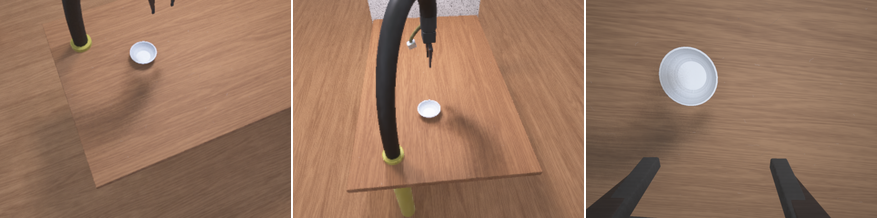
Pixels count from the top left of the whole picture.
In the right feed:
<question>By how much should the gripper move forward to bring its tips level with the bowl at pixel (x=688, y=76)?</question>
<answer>I'd say 24.8 centimetres.</answer>
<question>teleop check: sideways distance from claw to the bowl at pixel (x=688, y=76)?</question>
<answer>Best guess: 8.1 centimetres left.</answer>
